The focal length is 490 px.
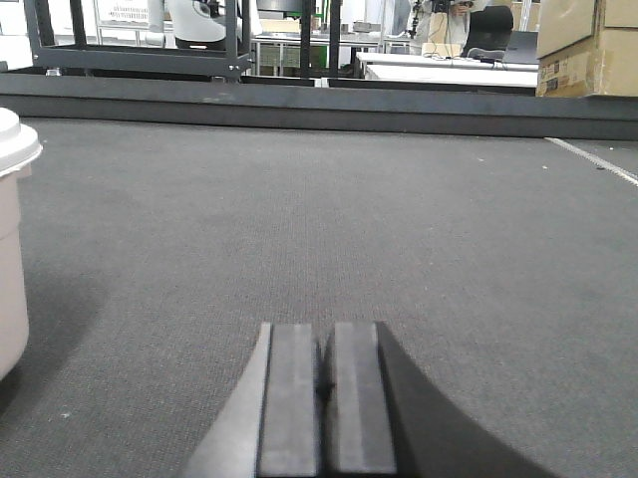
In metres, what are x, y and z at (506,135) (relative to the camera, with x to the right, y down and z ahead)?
(0.389, -0.180, 1.022)

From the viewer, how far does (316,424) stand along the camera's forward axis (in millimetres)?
81

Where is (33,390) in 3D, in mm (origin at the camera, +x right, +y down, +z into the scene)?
(-174, 103, 305)

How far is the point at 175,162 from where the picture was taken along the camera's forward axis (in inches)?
28.88

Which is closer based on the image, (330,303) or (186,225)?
(330,303)

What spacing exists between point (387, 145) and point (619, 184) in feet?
1.202

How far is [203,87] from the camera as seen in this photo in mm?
1014

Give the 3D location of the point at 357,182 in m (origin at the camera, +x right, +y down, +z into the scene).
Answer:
(0.055, -0.056, 0.685)

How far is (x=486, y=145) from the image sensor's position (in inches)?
35.94

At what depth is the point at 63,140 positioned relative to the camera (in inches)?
32.56

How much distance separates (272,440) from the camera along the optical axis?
7.7 centimetres

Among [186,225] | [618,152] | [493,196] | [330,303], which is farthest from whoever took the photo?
[618,152]

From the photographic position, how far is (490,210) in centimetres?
59.9

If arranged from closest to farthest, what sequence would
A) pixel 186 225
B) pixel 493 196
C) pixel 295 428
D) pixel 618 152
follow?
pixel 295 428, pixel 186 225, pixel 493 196, pixel 618 152

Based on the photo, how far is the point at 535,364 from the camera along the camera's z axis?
0.335 metres

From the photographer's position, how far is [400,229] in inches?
21.25

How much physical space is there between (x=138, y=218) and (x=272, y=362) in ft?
1.559

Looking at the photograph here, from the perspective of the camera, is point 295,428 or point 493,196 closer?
point 295,428

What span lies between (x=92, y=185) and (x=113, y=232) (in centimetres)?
15.6

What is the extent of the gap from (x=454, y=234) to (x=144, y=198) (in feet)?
1.185

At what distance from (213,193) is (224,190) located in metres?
0.019

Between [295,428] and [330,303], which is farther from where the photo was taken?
[330,303]

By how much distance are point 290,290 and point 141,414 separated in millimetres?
169
